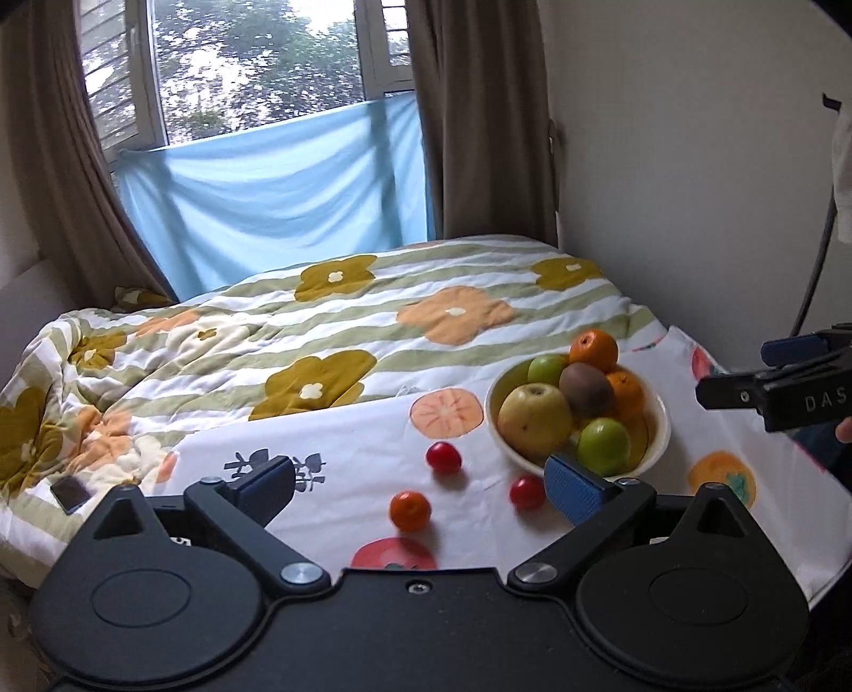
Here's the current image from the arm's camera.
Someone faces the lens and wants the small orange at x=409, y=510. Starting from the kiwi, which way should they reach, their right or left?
right
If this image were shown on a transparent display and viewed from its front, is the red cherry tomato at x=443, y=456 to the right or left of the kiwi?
left
